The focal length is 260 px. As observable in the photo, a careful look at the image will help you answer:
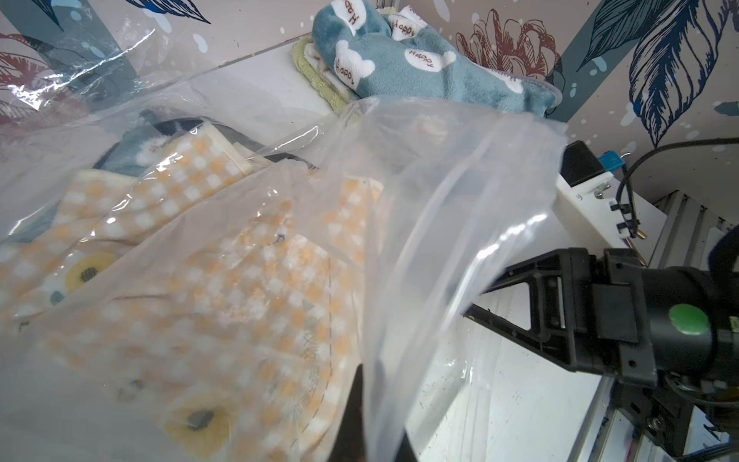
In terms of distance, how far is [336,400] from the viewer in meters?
0.214

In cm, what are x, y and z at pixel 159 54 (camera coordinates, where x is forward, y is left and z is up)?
(41.4, 33.5, 25.8)

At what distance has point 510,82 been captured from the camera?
1.122ft

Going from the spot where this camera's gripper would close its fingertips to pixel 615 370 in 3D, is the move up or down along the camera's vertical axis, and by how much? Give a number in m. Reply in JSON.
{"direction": "down", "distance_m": 0.021}

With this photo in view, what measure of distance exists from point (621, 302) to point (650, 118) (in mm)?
523

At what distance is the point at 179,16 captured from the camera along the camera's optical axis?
41.0 centimetres

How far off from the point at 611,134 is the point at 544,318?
0.543 metres

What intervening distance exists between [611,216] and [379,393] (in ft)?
0.606

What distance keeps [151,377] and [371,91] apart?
369mm

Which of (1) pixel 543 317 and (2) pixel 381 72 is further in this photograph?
(2) pixel 381 72

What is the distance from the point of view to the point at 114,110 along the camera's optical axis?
0.376 m

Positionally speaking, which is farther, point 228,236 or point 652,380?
point 228,236

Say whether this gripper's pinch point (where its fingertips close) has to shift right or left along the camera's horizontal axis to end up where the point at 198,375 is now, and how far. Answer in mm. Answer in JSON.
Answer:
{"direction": "left", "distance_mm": 134}

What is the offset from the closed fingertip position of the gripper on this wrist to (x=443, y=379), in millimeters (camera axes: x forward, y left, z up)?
(181, -80, -102)

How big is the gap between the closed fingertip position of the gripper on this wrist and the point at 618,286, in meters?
0.145

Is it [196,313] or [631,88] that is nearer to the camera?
[196,313]

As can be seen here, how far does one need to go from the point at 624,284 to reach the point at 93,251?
39.1 cm

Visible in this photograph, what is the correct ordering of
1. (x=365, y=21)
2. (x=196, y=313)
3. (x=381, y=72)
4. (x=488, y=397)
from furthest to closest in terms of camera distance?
1. (x=365, y=21)
2. (x=381, y=72)
3. (x=488, y=397)
4. (x=196, y=313)

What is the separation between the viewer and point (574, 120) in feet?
1.747

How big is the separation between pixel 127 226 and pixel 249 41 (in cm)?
41.9

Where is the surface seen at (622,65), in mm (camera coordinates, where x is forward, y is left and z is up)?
(441, -436, 257)

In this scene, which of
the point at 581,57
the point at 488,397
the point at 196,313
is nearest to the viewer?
the point at 196,313

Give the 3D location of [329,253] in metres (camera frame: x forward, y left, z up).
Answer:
(0.251, 0.037, -0.024)

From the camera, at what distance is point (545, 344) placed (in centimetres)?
15.9

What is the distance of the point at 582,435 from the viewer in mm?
274

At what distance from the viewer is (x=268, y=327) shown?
8.77 inches

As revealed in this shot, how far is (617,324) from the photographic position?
0.135 m
